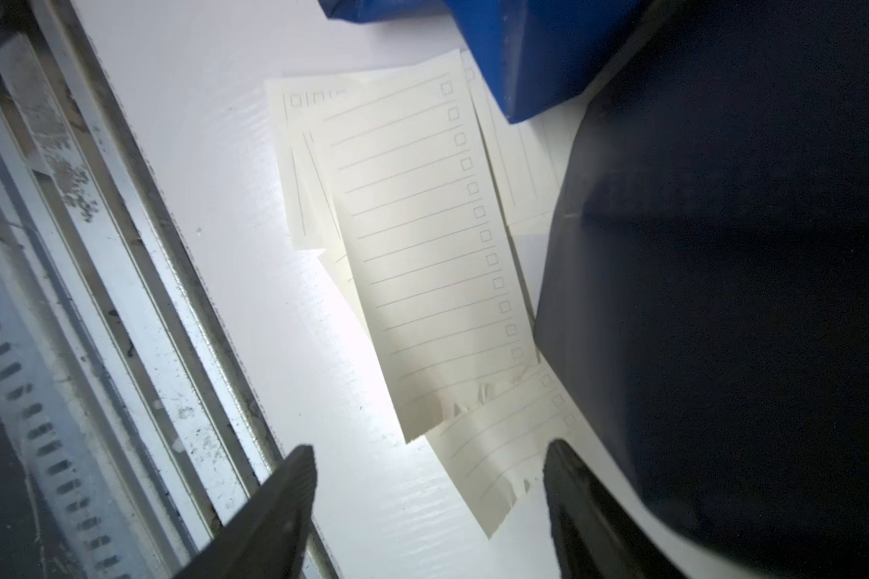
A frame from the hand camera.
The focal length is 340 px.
Operator: Could you tell me the side and height adjustment to line the gripper up with the white lined receipt at 396,144? No need to be exact. Reply in plain English.
Robot: 1 in to the left and 3 in up in the tool frame.
Operator: Suppose you drive the end effector forward by 9 in. Would you still come up short of the white lined receipt at 396,144? Reply YES or NO.
Robot: NO.
